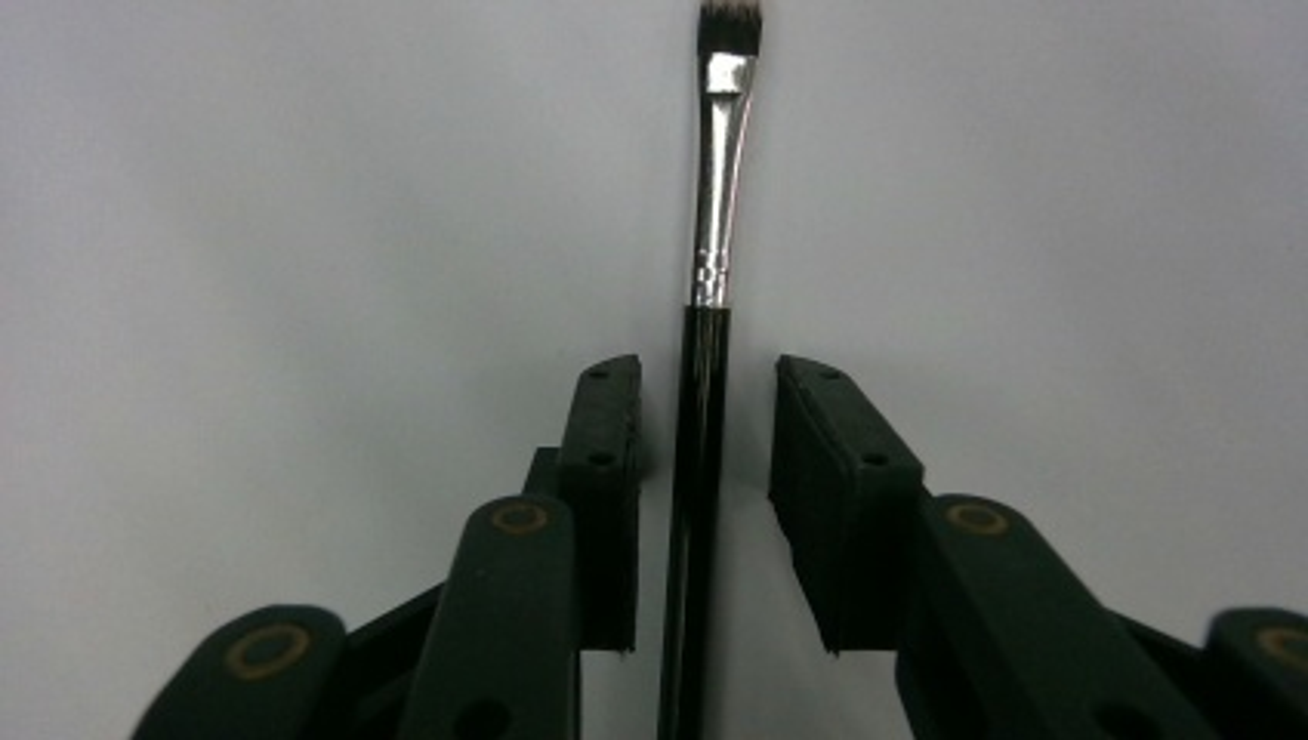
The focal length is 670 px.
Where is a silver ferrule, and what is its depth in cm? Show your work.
Location: (723, 69)
Edge pixels: (717, 307), (728, 55)
Size in the image = sqrt((728 - 717)^2 + (307 - 55)^2) = 252 px
Real size: about 4.0 cm
Distance = focal length * real size / size in the image = 670 * 4.0 / 252 = 10.6 cm
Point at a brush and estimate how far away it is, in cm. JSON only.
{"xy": [689, 575], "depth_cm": 10.8}
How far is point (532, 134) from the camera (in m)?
0.11
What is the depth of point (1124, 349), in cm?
10.9
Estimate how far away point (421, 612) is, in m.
0.07
